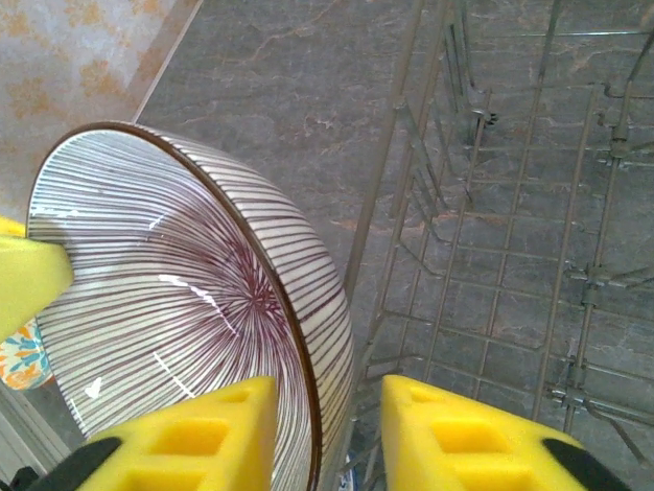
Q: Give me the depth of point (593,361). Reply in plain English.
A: Along the camera's viewing axis, point (593,361) is 31.6 centimetres out.
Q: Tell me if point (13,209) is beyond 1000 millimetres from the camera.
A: Nope.
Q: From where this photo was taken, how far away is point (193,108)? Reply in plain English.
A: The distance between the lens and point (193,108) is 54.7 centimetres.
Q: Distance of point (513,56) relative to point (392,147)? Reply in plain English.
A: The 3D distance between point (392,147) and point (513,56) comes to 14.6 centimetres.
